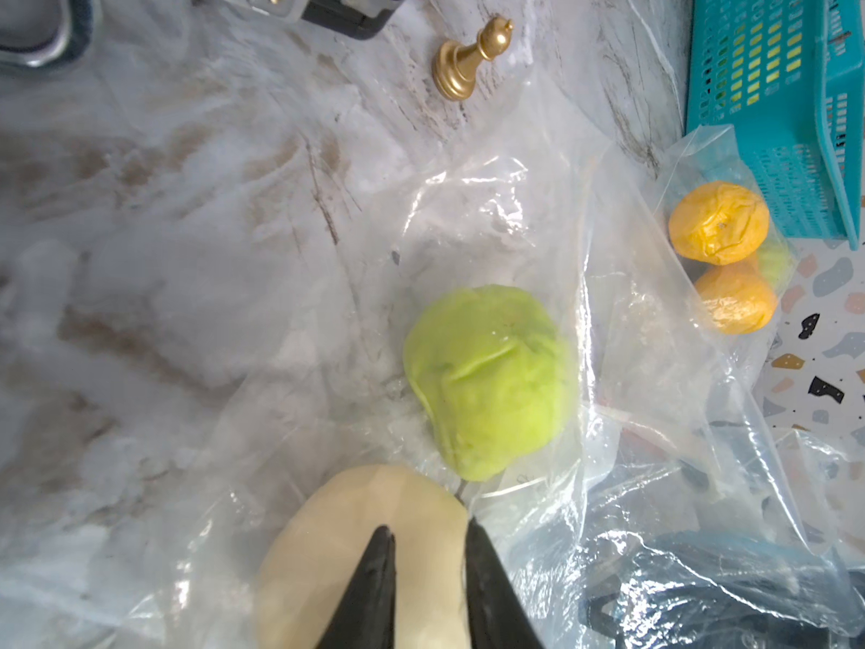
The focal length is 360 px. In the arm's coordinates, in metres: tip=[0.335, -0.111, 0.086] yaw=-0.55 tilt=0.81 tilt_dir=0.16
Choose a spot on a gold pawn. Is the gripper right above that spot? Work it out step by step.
Gold pawn: at (455, 64)
Where the gripper would land: (324, 469)
Error right in the image ~ 0.060 m
Error up in the image ~ 0.178 m
Image right, in the arm's axes = (cos(yaw), sin(yaw)) = (cos(-0.55), sin(-0.55)) = (0.853, -0.523)
Image up, in the arm's axes = (-sin(yaw), cos(yaw)) = (0.523, 0.853)
Move = error right * image right + error up * image up = 0.060 * (0.853, -0.523) + 0.178 * (0.523, 0.853) = (0.144, 0.120) m
Goal = tip + move = (0.335, -0.111) + (0.144, 0.120) = (0.479, 0.009) m
Distance to move = sqrt(0.144**2 + 0.120**2) = 0.187 m
Lined up (within 0.02 m)? 0.187 >= 0.02, so no
